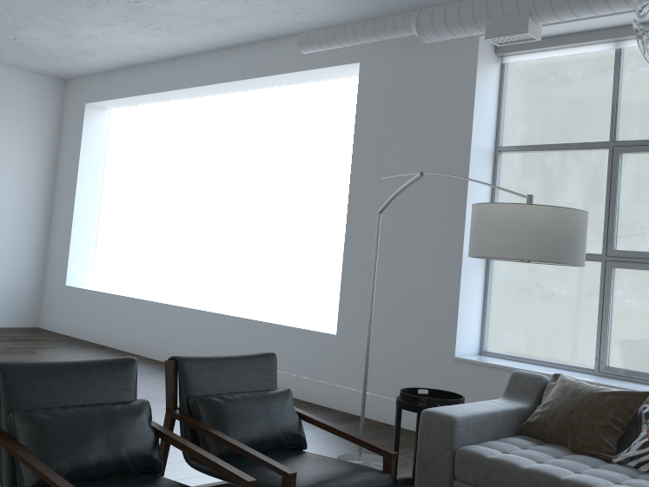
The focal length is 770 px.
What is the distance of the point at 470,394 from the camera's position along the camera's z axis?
545 centimetres

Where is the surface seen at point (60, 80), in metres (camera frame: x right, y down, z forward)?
(-3.44, -2.13, 9.94)

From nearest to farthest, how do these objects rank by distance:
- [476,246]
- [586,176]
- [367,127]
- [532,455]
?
[476,246] → [532,455] → [367,127] → [586,176]

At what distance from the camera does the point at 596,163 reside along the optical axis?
16.8m

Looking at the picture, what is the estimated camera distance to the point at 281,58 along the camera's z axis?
710cm

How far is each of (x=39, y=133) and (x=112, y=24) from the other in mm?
3144

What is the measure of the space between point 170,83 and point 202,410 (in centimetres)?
554

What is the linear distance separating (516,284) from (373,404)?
10418 mm

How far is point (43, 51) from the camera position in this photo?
8497 millimetres

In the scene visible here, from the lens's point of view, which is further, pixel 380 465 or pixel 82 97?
pixel 82 97

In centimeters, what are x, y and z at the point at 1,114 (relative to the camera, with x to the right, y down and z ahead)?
(-398, -159, 941)

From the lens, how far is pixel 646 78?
18017mm

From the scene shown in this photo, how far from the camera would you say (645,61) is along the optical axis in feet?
58.3

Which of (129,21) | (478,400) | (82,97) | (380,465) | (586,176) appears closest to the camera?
(380,465)

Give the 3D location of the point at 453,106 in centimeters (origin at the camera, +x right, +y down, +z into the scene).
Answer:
(96, -103, 572)

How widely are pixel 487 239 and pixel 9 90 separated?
27.1 feet

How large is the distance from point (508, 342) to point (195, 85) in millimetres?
9839

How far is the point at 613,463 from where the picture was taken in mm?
3603

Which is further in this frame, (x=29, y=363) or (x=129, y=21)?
(x=129, y=21)

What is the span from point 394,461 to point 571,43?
131 inches

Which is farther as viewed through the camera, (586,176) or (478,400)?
(586,176)

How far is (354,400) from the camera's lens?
6157 mm

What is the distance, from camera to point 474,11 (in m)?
4.80
